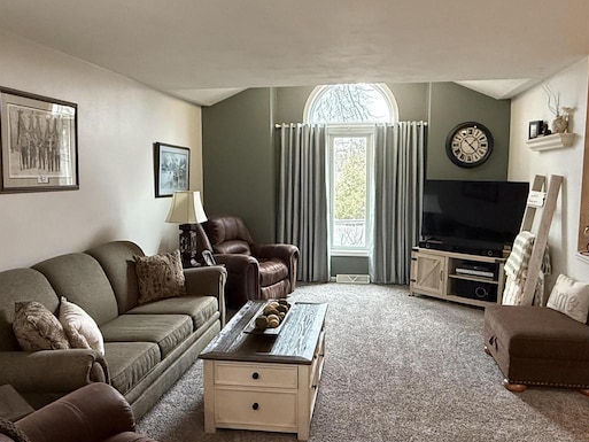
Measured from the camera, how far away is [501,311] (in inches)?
145

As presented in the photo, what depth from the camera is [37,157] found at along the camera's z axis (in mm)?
3316

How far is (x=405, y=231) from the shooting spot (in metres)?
6.21

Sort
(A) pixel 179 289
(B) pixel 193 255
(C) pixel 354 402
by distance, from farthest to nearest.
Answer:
(B) pixel 193 255 > (A) pixel 179 289 > (C) pixel 354 402

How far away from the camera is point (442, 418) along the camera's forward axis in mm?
2859

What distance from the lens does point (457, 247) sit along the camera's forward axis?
5.49 metres

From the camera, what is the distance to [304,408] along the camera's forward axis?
264 cm

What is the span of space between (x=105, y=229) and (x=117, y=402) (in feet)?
8.14

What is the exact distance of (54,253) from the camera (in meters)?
3.53

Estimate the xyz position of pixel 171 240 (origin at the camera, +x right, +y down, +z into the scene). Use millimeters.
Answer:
(-1450, 230, 5627)

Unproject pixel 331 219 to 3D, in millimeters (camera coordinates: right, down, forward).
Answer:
(516, -17, 6560)

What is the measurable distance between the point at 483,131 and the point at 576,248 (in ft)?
8.53

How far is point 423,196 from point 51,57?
166 inches

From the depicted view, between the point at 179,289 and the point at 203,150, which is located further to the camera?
the point at 203,150

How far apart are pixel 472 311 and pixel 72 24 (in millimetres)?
4542

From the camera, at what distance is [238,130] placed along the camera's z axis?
635cm

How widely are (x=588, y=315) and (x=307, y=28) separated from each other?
2863 mm

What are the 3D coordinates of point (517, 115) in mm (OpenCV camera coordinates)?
(2676, -1269, 5555)

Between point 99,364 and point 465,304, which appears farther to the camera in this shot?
point 465,304

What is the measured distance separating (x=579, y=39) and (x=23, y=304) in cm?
377

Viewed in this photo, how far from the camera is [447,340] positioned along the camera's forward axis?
421 centimetres

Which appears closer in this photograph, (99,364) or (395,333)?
(99,364)

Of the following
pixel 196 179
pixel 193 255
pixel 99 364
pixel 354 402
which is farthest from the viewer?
pixel 196 179
